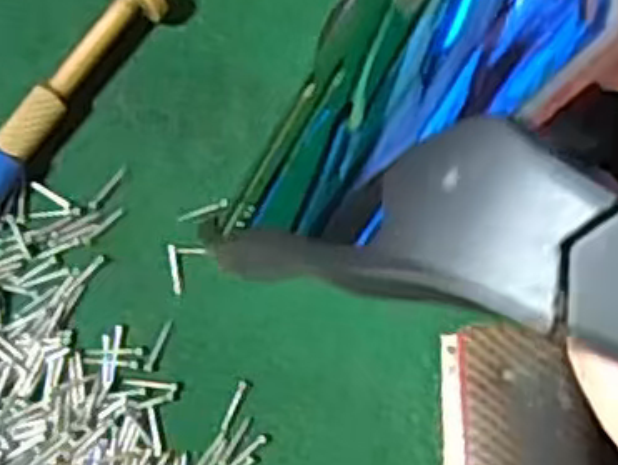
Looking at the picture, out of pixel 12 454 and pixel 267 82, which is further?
pixel 267 82

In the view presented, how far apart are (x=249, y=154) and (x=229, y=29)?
3.2 centimetres

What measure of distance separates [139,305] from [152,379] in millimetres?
17

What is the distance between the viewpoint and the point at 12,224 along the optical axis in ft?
0.824

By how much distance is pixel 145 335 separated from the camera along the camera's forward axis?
0.249m

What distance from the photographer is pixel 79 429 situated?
0.796ft

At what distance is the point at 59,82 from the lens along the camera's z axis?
0.818 ft

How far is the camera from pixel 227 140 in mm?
260

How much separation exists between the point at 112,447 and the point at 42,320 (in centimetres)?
3.3

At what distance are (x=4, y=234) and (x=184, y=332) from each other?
0.156 ft

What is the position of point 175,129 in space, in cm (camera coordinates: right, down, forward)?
(-3.2, -2.5, 26.0)

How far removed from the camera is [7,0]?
0.862ft

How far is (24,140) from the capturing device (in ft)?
0.808

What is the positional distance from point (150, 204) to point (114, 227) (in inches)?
0.40

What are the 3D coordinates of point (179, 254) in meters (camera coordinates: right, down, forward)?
(-0.030, 0.005, 0.252)

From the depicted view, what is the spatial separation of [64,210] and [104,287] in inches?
0.80

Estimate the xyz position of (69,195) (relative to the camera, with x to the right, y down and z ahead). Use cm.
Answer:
(-5.6, -0.9, 25.4)

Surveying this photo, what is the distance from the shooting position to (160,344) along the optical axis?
0.819 ft

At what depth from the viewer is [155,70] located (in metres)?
0.262
